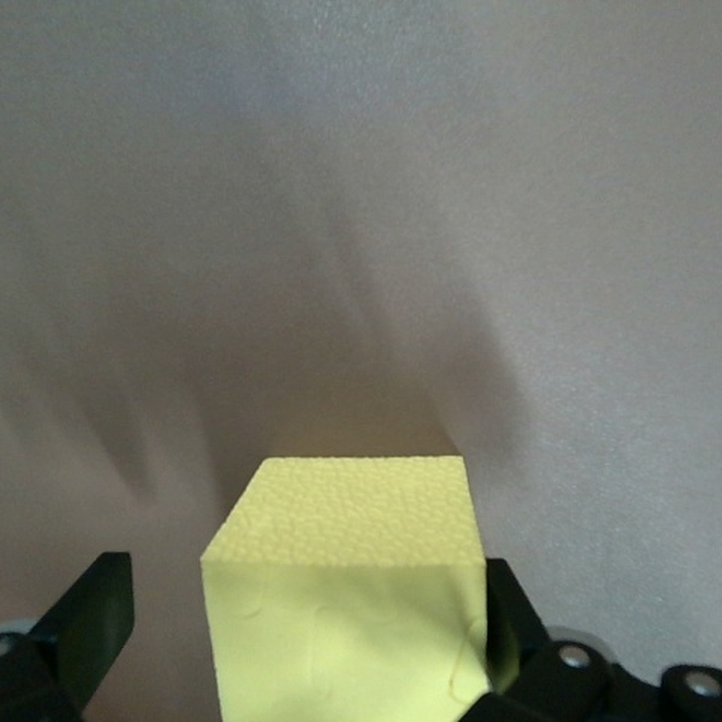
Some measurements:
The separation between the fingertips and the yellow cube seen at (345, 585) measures 0.05m.
